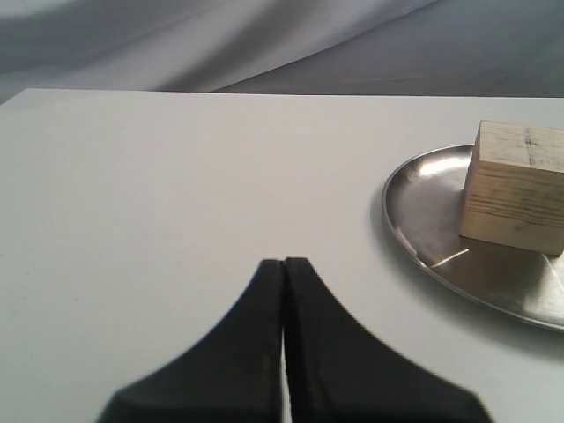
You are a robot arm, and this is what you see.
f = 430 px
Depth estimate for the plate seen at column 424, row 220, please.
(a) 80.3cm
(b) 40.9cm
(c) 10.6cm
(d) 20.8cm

(b)

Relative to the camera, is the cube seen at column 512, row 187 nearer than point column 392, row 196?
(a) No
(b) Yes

(b)

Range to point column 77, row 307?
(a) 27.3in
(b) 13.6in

(b)

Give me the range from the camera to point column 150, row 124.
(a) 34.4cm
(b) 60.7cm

(b)

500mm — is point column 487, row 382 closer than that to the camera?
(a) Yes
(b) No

(a)

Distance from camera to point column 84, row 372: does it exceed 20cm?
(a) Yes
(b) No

(a)

